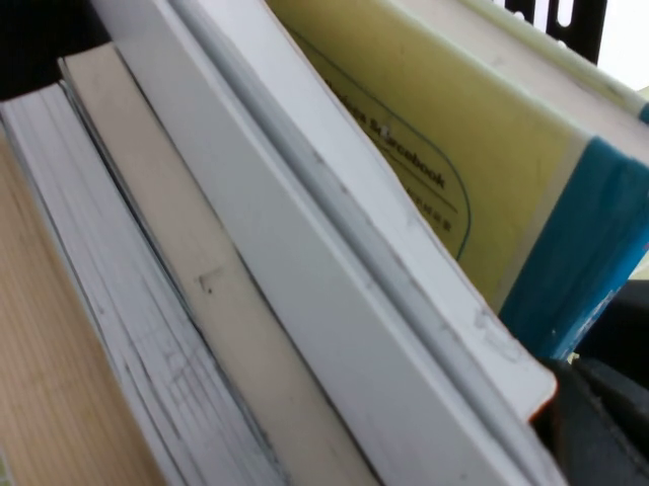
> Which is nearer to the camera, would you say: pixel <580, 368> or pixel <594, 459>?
pixel <594, 459>
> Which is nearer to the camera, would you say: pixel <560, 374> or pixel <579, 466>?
pixel <579, 466>
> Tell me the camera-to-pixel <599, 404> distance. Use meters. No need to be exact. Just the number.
0.09
